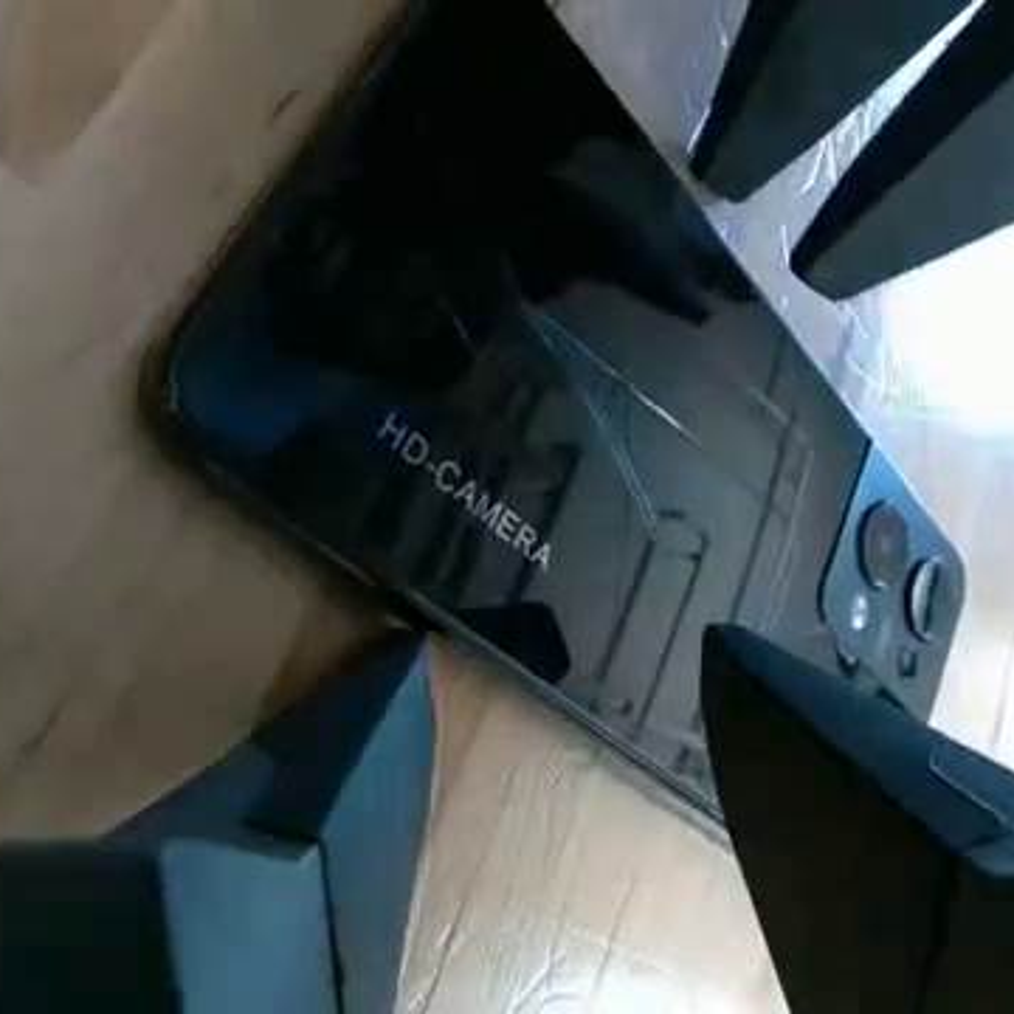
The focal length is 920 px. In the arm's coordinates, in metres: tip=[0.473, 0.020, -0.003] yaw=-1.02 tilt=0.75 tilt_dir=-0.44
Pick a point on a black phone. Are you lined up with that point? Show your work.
Black phone: pixel (530, 536)
Where the gripper would land if lowered straight down: (545, 656)
Error right in the picture ≈ -0.003 m
Error up in the picture ≈ 0.015 m
Picture right, in the arm's axes = (cos(yaw), sin(yaw)) = (cos(-1.02), sin(-1.02)) = (0.523, -0.852)
Picture up, in the arm's axes = (-sin(yaw), cos(yaw)) = (0.852, 0.523)
Move = error right × picture right + error up × picture up = -0.003 × (0.523, -0.852) + 0.015 × (0.852, 0.523) = (0.011, 0.010) m
New position = tip + move = (0.473, 0.020) + (0.011, 0.010) = (0.484, 0.030) m
Distance to move = √(0.011² + 0.010²) = 0.015 m
Lined up (within 0.02 m)? 0.015 < 0.02, so yes
